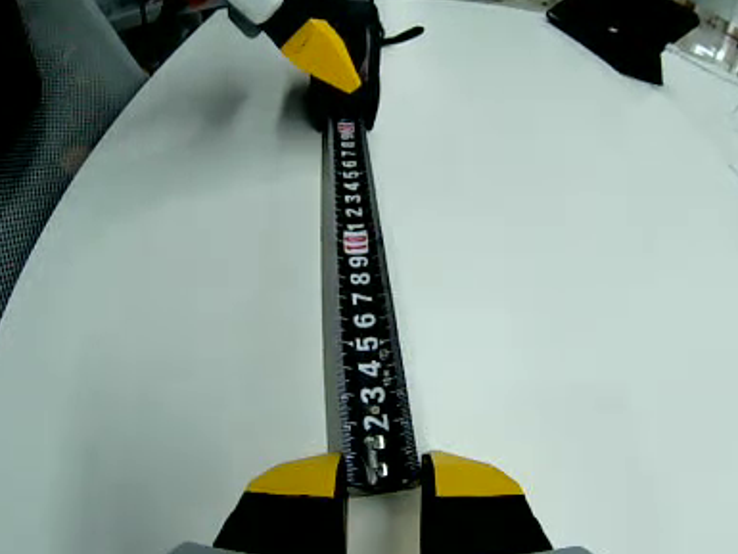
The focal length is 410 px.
Is it the case that the case near (x=361, y=106) lies farther from the camera than the blade near (x=353, y=284)? Answer: Yep.
Quick one: depth of the surface at (x=204, y=104)? Answer: The camera is 11.2 inches from the surface at (x=204, y=104).
Need to know the nearer one: the surface at (x=37, y=286) or the surface at (x=209, y=397). Answer: Going with the surface at (x=209, y=397).
Depth estimate for the surface at (x=298, y=313), please. Answer: Maybe 6.6 inches.
depth of the surface at (x=317, y=344) Answer: I'd say 6.3 inches.
